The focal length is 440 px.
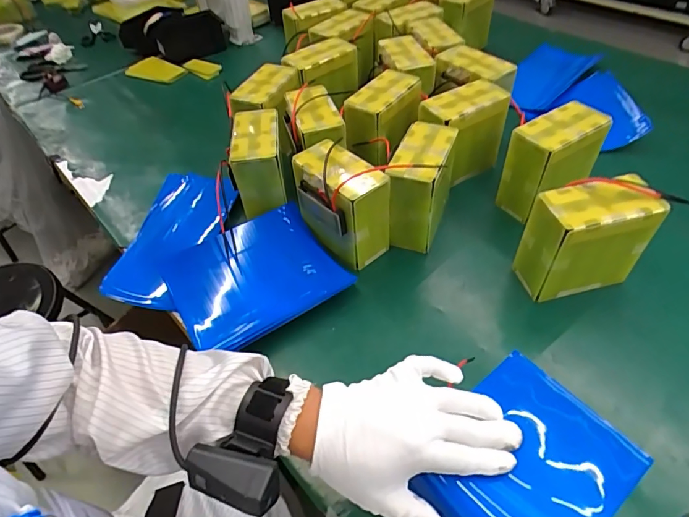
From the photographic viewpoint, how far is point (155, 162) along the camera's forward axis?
89.3 centimetres

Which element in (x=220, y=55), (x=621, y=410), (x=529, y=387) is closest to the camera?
(x=529, y=387)

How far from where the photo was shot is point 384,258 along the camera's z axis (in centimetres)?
70.0

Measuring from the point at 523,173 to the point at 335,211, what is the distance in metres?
0.300

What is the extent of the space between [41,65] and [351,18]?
0.845m

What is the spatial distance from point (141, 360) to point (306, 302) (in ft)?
0.868

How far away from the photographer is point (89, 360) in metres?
0.349

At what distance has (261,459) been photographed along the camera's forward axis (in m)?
0.322

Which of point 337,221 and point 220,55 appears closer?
point 337,221

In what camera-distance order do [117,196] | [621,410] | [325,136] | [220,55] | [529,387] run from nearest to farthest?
[529,387]
[621,410]
[325,136]
[117,196]
[220,55]

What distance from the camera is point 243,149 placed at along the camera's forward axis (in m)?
0.677

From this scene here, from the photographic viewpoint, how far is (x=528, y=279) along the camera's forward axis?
2.013 feet

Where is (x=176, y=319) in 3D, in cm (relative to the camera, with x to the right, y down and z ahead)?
(-24.6, 8.9, 63.9)

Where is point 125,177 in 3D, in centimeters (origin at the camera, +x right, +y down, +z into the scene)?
(-43.3, -16.1, 86.4)

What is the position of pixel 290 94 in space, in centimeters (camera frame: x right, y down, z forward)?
(-9.7, -29.0, 77.4)

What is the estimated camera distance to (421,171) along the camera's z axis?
0.591m

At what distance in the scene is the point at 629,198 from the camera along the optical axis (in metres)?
0.554

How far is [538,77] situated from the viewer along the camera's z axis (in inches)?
38.04

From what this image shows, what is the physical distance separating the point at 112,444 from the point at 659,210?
62.4cm

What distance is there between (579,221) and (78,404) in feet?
1.779

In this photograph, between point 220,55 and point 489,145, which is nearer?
point 489,145

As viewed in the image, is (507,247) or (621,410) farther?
(507,247)

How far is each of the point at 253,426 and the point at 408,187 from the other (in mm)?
404
